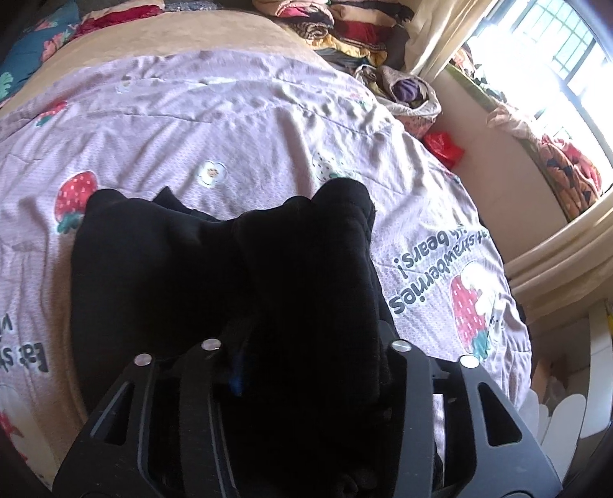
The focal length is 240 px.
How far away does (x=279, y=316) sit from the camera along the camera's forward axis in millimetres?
106

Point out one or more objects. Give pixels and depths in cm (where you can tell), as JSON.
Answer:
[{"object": "window", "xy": [567, 50]}, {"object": "black garment", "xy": [161, 261], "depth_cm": 12.4}, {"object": "red bag", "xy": [443, 148], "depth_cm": 116.9}]

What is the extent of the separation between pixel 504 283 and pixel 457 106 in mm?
1394

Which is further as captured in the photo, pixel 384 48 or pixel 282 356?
pixel 384 48

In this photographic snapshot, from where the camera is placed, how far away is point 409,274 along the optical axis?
0.23 metres

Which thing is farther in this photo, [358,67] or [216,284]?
[358,67]

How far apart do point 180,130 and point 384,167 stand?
0.27m

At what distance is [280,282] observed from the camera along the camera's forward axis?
0.365ft

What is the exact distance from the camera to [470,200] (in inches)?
13.96

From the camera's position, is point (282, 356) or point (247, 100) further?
point (247, 100)

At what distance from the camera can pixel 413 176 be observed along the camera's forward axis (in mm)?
321

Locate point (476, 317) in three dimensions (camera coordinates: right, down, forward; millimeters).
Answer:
(220, 94, 236)

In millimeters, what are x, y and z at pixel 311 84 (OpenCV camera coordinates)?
(10, -303, 376)

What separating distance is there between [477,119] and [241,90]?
4.841 feet

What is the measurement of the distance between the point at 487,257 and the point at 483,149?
126.6 cm

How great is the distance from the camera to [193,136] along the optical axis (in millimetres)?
219

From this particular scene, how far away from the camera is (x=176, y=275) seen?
0.410 feet

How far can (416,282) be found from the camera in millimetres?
224
